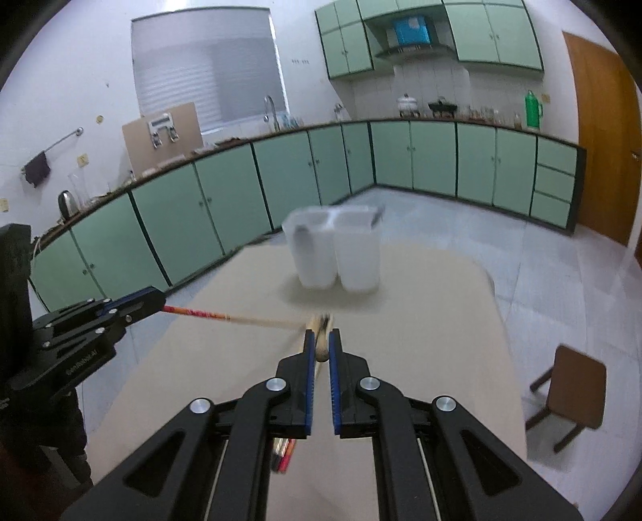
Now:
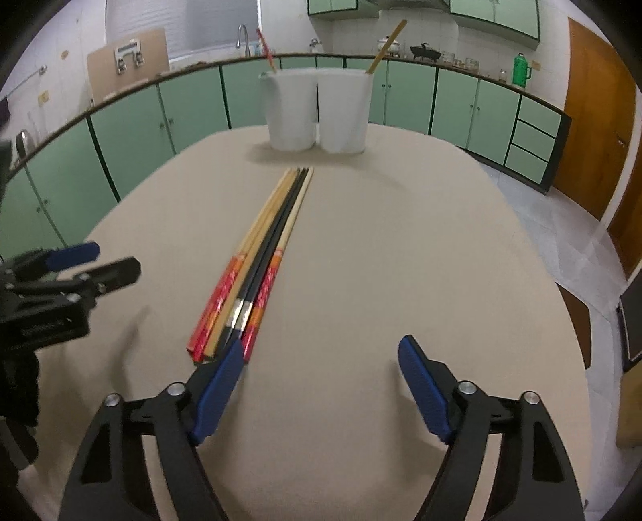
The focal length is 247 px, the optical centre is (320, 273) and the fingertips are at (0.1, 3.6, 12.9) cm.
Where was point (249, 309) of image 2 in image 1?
[286, 444]
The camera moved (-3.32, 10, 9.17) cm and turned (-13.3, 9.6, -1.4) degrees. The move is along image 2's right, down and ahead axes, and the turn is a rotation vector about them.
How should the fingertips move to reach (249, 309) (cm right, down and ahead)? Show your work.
Same point in image 1: (286, 444)
Lens distortion: too large to triangulate
Estimated depth ≈ 13.6 cm
Right of the camera ≈ -4.1 cm
Down from the camera ≈ 2.1 cm
From the fingertips = (right, down, depth) − fingertips = (-4.1, 2.1, 13.6) − (0.1, 3.6, 12.9) = (-4.2, -1.5, 0.7) cm
Between the fingers? maybe
